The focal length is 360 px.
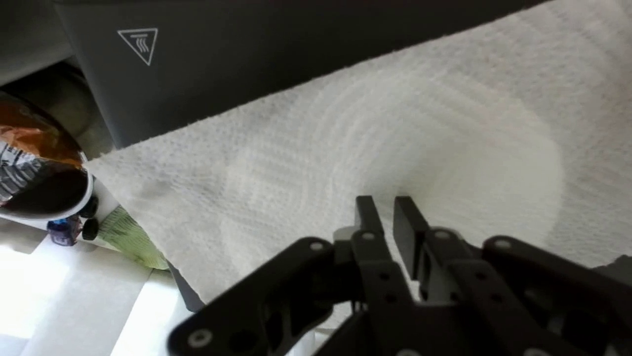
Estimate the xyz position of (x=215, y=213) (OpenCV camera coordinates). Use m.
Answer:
(-0.051, 0.017, 0.181)

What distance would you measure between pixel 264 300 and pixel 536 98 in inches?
5.17

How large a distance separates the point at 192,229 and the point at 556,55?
17.8 cm

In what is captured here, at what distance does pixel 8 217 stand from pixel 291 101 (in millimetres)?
395

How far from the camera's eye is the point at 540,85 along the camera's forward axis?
143mm

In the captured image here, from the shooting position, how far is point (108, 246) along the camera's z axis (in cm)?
51.1

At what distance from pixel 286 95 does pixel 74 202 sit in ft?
1.064

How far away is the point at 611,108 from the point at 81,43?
22.0cm

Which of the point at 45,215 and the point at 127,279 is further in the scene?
the point at 127,279

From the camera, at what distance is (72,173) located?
0.373 meters

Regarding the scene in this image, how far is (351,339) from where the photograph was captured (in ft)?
0.278

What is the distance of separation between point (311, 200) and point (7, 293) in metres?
0.492

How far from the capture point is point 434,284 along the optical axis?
0.391 ft

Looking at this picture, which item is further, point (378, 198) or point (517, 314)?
point (378, 198)

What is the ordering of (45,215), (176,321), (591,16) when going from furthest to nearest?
(176,321), (45,215), (591,16)

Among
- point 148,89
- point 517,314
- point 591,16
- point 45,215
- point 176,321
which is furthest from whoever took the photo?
point 176,321

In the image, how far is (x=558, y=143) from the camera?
157 mm

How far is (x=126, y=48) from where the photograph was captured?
151 mm

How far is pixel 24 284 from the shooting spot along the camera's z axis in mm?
461

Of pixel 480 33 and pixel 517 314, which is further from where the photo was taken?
pixel 480 33

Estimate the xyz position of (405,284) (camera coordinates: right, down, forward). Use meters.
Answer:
(0.023, 0.027, 0.095)

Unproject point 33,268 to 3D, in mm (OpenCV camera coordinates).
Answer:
(-371, 116, 473)

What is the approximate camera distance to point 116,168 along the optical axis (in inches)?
6.49
